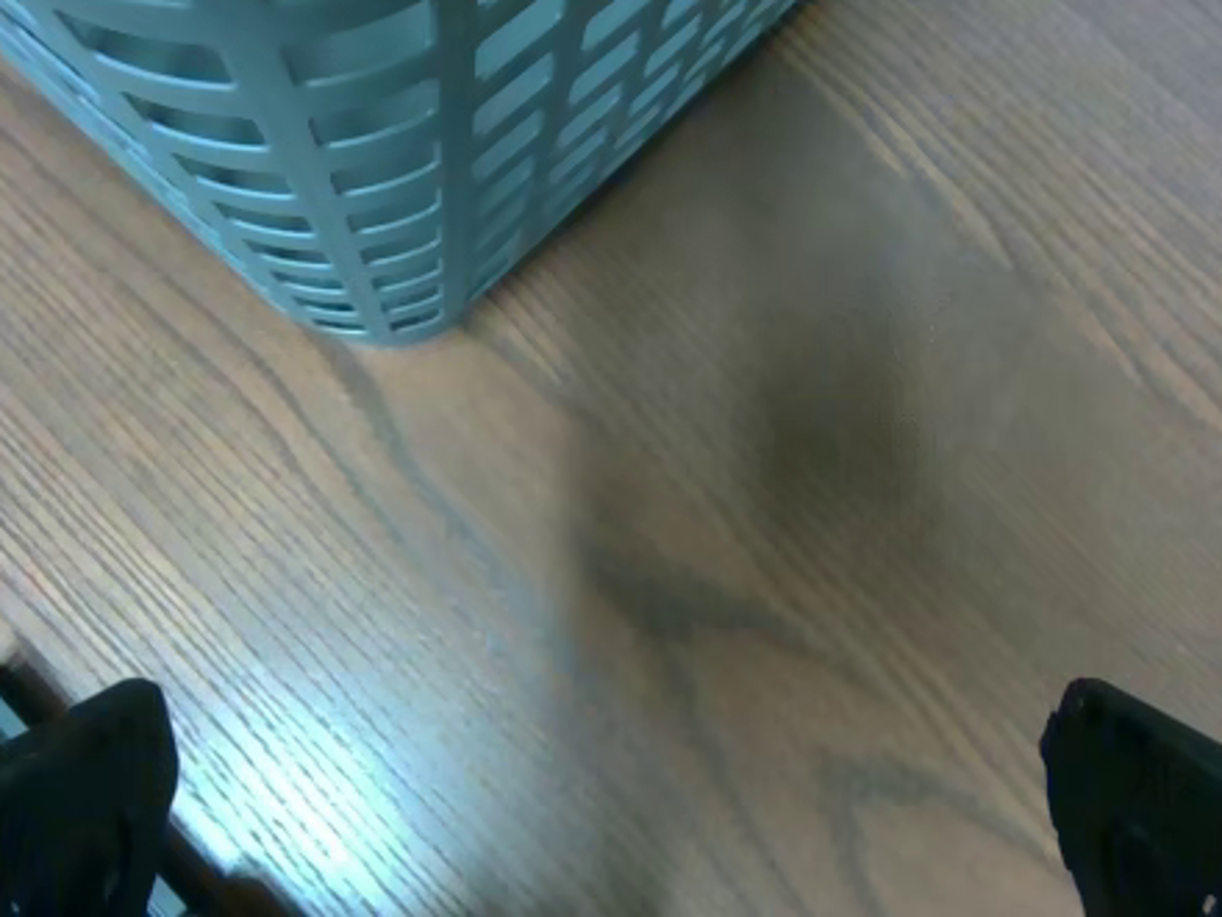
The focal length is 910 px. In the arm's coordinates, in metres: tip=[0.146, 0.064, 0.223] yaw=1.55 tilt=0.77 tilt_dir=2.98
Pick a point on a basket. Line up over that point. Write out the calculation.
Basket: pixel (365, 84)
Where the gripper would land: (509, 713)
Error right in the picture ≈ -0.039 m
Error up in the picture ≈ 0.113 m
Picture right, in the arm's axes = (cos(yaw), sin(yaw)) = (cos(1.55), sin(1.55)) = (0.021, 1.000)
Picture up, in the arm's axes = (-sin(yaw), cos(yaw)) = (-1.000, 0.021)
Move = error right × picture right + error up × picture up = -0.039 × (0.021, 1.000) + 0.113 × (-1.000, 0.021) = (-0.114, -0.037) m
Goal = tip + move = (0.146, 0.064) + (-0.114, -0.037) = (0.032, 0.027) m
Length of the move = √((-0.114)² + (-0.037)²) = 0.120 m
Already lined up (within 0.02 m)? 0.120 ≥ 0.02, so no
